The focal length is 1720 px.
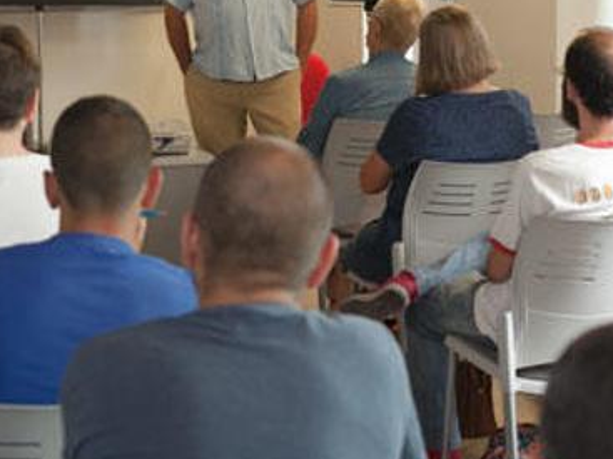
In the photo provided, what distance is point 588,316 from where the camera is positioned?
13.8ft

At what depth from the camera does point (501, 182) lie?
4.80 meters

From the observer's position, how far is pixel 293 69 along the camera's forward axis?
7728 mm

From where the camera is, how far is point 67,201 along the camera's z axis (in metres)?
2.84

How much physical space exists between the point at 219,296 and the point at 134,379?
0.23m

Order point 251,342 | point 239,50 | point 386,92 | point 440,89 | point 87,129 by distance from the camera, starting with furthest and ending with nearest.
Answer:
1. point 239,50
2. point 386,92
3. point 440,89
4. point 87,129
5. point 251,342

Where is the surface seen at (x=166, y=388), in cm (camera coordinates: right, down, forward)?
(-17, 19, 207)

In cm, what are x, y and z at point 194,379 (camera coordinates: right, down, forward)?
(-14, 18, 207)

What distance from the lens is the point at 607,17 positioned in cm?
857

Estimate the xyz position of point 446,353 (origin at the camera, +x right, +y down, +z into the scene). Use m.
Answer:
(0.41, 0.36, 5.01)

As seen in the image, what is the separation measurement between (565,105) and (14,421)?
2.49 meters

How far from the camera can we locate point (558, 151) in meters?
4.30

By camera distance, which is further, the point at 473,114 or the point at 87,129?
the point at 473,114

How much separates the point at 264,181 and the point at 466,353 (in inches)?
93.7

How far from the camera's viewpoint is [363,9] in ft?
33.2

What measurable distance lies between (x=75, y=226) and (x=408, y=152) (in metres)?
2.26

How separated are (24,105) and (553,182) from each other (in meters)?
1.39

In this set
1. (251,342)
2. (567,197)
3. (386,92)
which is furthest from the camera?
(386,92)

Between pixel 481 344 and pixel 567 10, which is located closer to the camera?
pixel 481 344

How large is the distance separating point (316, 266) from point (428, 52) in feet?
9.02

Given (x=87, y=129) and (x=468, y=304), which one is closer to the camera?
(x=87, y=129)

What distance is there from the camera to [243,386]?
6.81ft

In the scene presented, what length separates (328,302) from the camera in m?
6.50
